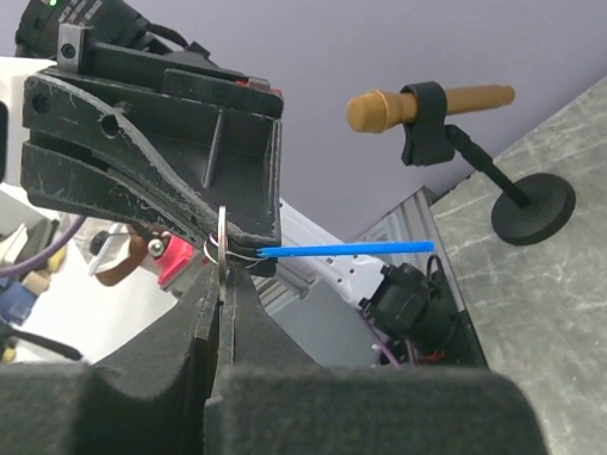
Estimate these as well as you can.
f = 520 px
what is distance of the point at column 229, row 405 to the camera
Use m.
0.032 m, roughly.
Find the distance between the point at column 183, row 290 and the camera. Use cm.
It's 168.2 cm away.
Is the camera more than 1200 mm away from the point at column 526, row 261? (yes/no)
No
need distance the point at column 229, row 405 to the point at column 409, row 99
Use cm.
I'd say 60.8 cm.
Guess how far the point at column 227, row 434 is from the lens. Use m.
Roughly 0.032 m from the viewpoint.
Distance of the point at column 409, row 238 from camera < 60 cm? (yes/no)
No
